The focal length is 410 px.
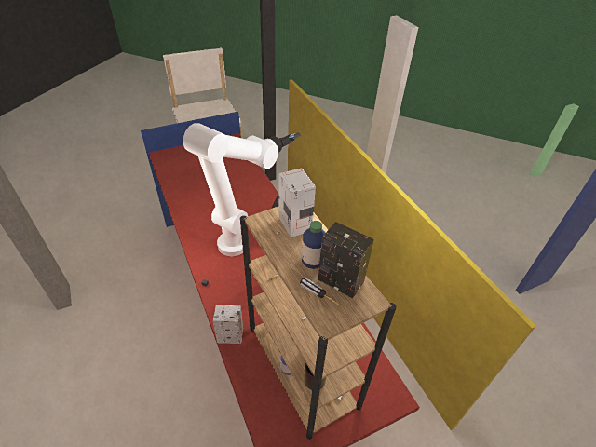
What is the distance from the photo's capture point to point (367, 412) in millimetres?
1397

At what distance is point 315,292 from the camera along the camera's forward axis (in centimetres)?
99.3

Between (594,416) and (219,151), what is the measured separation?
218.3cm

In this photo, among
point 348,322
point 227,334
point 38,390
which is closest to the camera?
point 348,322

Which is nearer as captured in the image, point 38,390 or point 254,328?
point 254,328

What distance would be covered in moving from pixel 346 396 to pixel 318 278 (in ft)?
2.00

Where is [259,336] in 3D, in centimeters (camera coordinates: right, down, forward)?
(-14.8, 43.2, 157.6)

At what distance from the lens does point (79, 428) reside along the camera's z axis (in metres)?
1.91

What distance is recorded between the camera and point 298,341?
3.716ft

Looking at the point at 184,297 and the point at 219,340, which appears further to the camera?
the point at 184,297

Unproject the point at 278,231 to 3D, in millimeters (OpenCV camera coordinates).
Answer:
(-54, 22, 1159)

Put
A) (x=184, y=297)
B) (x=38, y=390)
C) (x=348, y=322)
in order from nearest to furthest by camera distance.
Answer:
(x=348, y=322) → (x=38, y=390) → (x=184, y=297)

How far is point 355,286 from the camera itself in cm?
96.7

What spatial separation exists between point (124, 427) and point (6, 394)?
2.075ft

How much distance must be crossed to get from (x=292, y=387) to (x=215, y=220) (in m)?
0.76

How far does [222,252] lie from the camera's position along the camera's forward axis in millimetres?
1876

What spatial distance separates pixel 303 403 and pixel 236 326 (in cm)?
35.0

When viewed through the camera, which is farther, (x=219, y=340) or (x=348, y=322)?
(x=219, y=340)

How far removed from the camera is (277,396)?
1.43m

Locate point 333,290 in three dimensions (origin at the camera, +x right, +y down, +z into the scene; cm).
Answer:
(8.9, 16.5, 101.9)

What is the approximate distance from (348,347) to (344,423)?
407mm

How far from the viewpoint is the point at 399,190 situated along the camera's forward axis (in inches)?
71.09

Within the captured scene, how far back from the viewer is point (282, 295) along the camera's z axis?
1.24 meters
